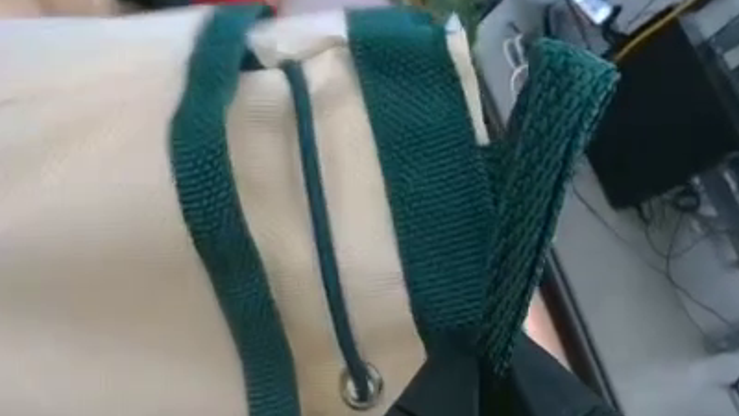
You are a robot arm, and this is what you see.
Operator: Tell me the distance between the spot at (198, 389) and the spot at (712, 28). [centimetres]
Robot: approx 275.5 centimetres
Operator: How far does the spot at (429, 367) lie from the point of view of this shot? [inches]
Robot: 3.3 inches or so.
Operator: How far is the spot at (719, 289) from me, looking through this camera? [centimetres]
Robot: The spot at (719, 289) sits about 255.3 centimetres away.
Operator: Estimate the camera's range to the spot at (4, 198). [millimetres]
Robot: It's roughly 177 millimetres from the lens.
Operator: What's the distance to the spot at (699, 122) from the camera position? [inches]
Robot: 83.5 inches.
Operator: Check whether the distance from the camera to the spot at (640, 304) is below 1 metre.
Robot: Nope
